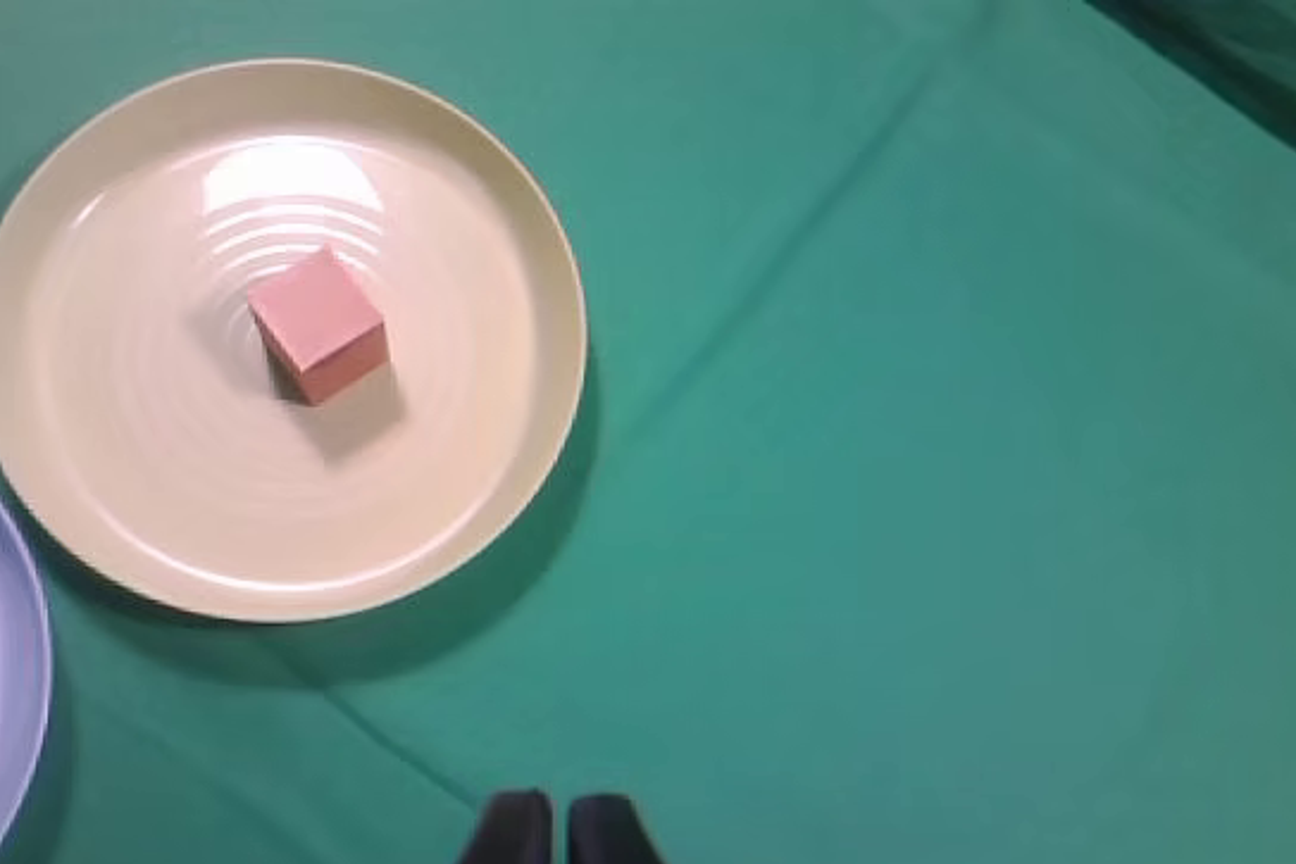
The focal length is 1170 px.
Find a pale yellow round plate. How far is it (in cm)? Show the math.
Position in the image: (480, 432)
Opposite edges: (279, 60), (279, 622)
Apparent span = 622 - 60 = 562 px
True span ~ 18.5 cm
Depth = focal length * true span / apparent span = 1170 * 18.5 / 562 = 38.5 cm
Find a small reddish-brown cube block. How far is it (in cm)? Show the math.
Position in the image: (320, 327)
Opposite edges: (284, 267), (348, 386)
Apparent span = sqrt((348 - 284)**2 + (386 - 267)**2) = 135 px
True span ~ 4.1 cm
Depth = focal length * true span / apparent span = 1170 * 4.1 / 135 = 35.5 cm
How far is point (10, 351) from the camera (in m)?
0.365
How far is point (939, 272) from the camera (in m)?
0.414
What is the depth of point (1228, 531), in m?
0.397
